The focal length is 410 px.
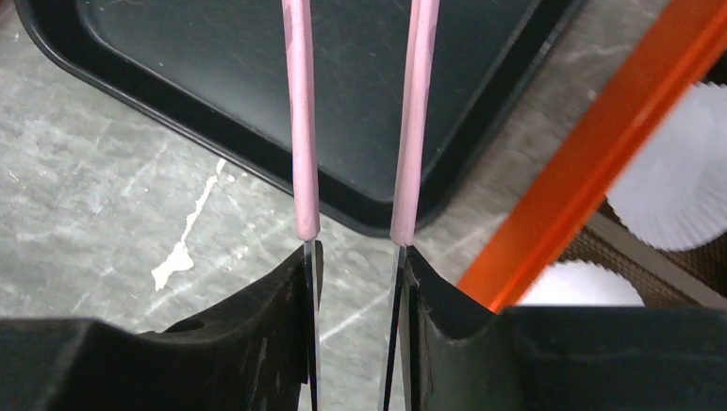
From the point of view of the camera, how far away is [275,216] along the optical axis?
25.2cm

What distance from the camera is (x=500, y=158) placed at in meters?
0.241

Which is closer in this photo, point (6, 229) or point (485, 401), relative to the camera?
point (485, 401)

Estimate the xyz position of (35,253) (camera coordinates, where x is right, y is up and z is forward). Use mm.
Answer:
(-206, -30, 261)

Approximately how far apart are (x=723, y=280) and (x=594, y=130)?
0.460 feet

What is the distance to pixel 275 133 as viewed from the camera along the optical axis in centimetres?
23.7

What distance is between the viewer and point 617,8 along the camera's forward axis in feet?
0.706

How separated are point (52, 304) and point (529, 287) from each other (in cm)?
29.5

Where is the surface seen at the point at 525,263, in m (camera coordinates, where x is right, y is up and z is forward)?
(0.083, -0.030, 0.206)

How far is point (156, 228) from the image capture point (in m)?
0.255

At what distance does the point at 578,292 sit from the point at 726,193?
100 millimetres

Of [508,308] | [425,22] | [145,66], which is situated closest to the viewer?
[508,308]

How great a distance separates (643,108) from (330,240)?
0.590 ft

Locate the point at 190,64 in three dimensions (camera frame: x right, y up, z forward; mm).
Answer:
(-96, 78, 226)

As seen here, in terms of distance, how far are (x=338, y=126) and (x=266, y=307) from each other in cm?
16.3

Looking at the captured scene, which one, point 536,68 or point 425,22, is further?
point 536,68

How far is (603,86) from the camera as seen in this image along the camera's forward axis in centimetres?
22.7

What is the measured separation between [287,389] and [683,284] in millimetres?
220

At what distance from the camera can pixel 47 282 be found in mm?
267

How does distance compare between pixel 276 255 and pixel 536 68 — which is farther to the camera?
pixel 276 255

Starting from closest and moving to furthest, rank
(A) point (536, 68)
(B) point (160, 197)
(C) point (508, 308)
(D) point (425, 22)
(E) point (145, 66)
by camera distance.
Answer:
(C) point (508, 308) < (D) point (425, 22) < (A) point (536, 68) < (E) point (145, 66) < (B) point (160, 197)

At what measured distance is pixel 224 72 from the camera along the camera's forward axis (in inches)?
8.94

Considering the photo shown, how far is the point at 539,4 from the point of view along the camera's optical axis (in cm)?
21.3
